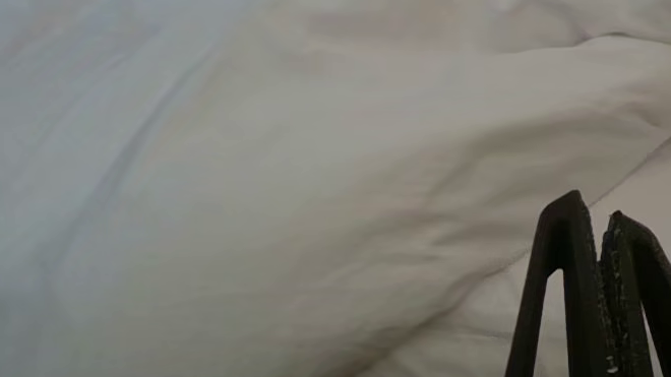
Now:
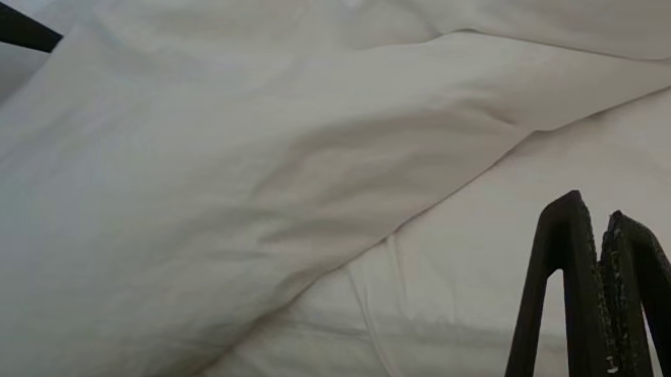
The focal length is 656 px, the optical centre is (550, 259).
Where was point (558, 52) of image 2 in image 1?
out of view
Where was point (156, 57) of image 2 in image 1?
[313, 59]
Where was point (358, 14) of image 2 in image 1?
[506, 17]
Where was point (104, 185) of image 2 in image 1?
[283, 187]
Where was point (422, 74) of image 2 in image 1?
[581, 77]
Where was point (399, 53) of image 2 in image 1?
[552, 55]
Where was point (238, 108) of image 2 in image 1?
[406, 110]
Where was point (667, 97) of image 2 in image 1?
out of view
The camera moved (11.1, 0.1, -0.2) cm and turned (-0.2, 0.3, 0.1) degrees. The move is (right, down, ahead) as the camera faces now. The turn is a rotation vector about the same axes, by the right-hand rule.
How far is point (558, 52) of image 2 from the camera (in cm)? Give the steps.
Match in image 1: out of view, so can't triangulate
Estimated depth ~ 51.2 cm
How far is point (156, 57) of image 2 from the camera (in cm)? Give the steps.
Match in image 1: (313, 59)
Lens distortion: small
Without the rotation = (313, 59) rotated by (0.2, -0.3, -0.1) degrees = (309, 57)
Disparity in x = 309 - 156 = 153 px
Pixels from centre = 309 - 550 = -241 px
Depth = (focal length * move right - pixels from centre * move ahead) / disparity = (656 * 11.1 - (-241) * (-0.2)) / 153 = (7281.6 - 48.2) / 153 = 7233.4 / 153 = 47.3 cm
